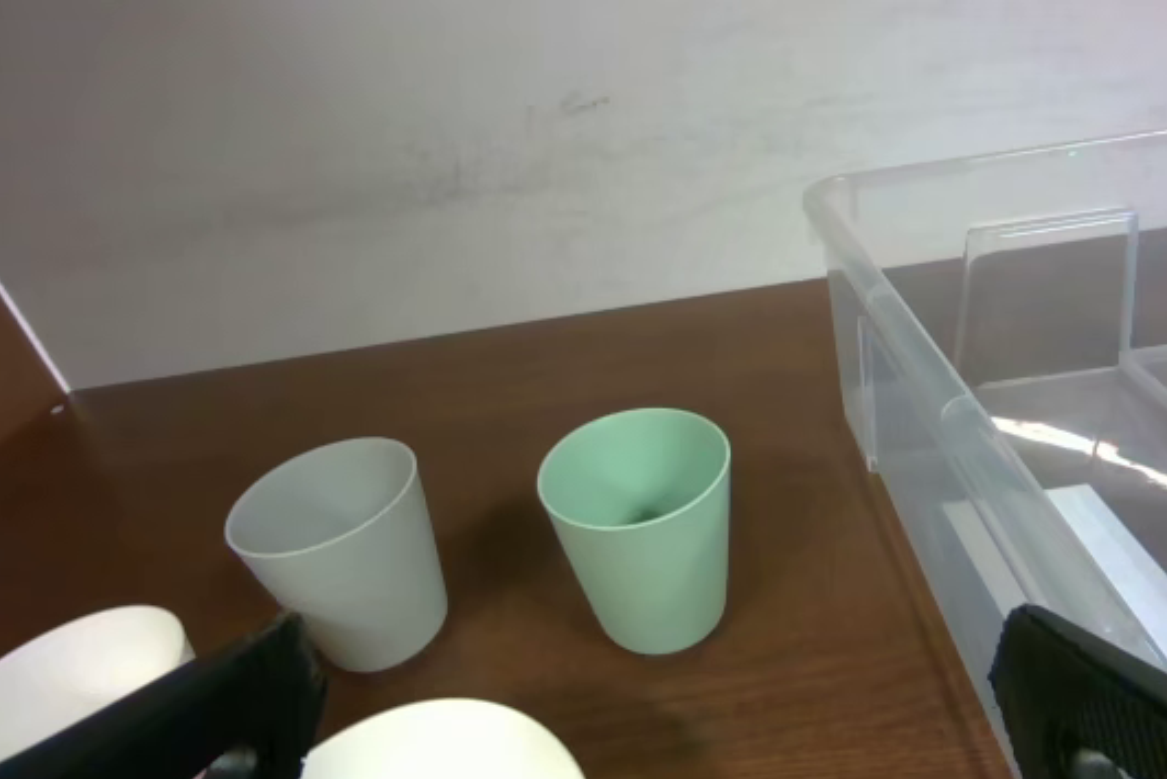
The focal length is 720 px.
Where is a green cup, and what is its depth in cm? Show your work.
Location: (635, 472)
Opposite edges: (633, 411), (633, 650)
Apparent size = 650 - 411 = 239 px
True size: about 10.1 cm
Depth = focal length * true size / apparent size = 720 * 10.1 / 239 = 30.4 cm
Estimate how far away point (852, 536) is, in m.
0.350
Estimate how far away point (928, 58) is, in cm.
54.3
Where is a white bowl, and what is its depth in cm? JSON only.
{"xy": [446, 744], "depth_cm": 23.8}
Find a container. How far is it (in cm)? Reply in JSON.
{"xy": [1097, 288], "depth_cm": 40.9}
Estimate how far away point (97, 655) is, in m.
0.251
